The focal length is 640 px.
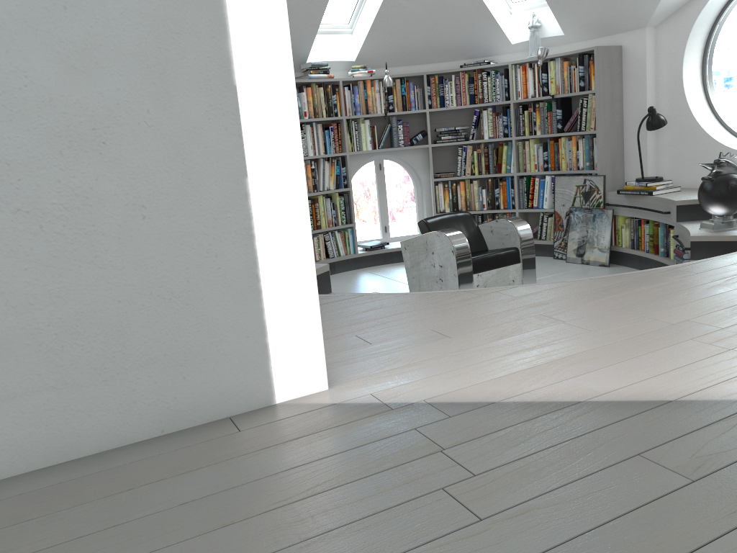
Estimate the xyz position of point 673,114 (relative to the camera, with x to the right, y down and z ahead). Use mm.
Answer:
(2803, -1316, 5866)

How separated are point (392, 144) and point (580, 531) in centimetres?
623

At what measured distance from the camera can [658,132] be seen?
19.8 ft

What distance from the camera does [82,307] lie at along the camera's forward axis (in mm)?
1527

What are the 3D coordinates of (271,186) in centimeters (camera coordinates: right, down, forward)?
(-26, -19, 170)

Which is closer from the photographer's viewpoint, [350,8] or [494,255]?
[494,255]

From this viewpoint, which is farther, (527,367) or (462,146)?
(462,146)

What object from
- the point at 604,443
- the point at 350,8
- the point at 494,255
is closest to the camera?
the point at 604,443

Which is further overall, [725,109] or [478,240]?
[725,109]

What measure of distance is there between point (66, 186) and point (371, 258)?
5.69 m

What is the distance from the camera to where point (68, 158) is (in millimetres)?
1475

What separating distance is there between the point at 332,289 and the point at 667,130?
11.4ft

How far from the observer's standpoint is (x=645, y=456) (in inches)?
52.5

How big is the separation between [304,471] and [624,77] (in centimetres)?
582

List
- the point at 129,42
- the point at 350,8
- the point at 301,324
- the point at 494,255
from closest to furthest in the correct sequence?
the point at 129,42 → the point at 301,324 → the point at 494,255 → the point at 350,8

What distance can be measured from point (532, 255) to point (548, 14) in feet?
9.31

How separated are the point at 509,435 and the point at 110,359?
3.21ft

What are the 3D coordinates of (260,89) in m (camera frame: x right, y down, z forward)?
(-0.28, -0.44, 1.66)

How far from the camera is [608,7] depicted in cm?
578

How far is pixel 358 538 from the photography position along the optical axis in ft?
3.76

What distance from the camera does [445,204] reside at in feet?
23.4

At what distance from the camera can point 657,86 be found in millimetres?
5967

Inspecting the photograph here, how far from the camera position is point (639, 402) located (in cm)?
158
